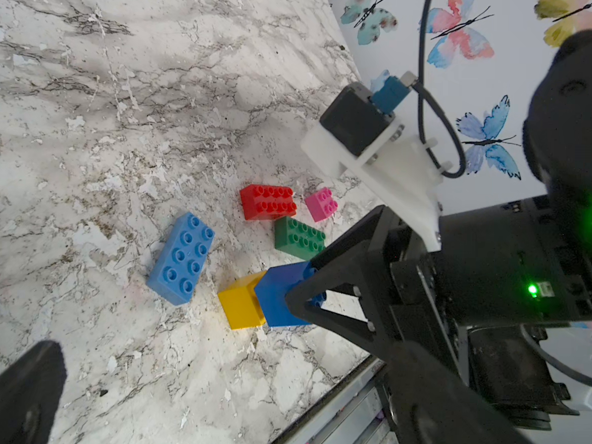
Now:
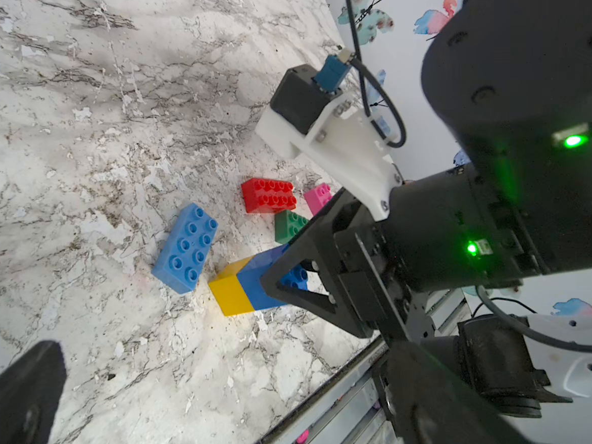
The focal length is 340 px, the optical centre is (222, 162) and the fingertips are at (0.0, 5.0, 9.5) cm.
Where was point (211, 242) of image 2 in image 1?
[208, 251]
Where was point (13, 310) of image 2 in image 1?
[2, 326]
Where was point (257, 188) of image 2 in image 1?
[256, 194]
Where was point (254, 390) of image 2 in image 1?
[253, 403]
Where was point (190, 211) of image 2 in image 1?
[186, 220]
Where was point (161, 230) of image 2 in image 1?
[156, 240]
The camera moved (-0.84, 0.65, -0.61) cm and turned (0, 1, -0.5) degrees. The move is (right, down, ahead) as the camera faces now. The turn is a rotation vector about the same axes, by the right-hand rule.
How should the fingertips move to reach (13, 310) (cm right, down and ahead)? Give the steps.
Same point in image 1: (2, 326)
Lens distortion: small
Without the rotation = (2, 326) rotated by (0, -1, 0.5) degrees = (-8, 326)
Parallax in x = -8 - 13 = -21 px
Pixels from centre = -8 - 222 = -230 px
Depth = (focal length · move right - pixels from centre · move ahead) / parallax = (340 · (-0.84) - (-230) · (-0.61)) / (-21) = (-285.6 - 140.3) / (-21) = -425.9 / (-21) = 20.3 cm
Right of the camera ≈ -12.5 cm
Down from the camera ≈ 8.3 cm
Offset = (right, down, depth) - fingertips = (-12.5, 8.3, 20.3) - (0.0, 5.0, 9.5) = (-12.5, 3.3, 10.8) cm
Would the fingertips close on that exact spot? no
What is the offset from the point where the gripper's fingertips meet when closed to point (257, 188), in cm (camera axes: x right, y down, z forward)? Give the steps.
Same point in image 1: (256, 194)
Lens distortion: small
Without the rotation = (256, 194) rotated by (0, -1, 0.5) degrees = (250, 194)
Parallax in x = 250 - 257 = -7 px, too small to triangulate
Depth by eye ≈ 36.0 cm
Right of the camera ≈ 3.6 cm
Down from the camera ≈ 2.5 cm
Offset = (right, down, depth) - fingertips = (3.6, 2.5, 36.0) - (0.0, 5.0, 9.5) = (3.6, -2.5, 26.5) cm
Would the fingertips close on that exact spot? no
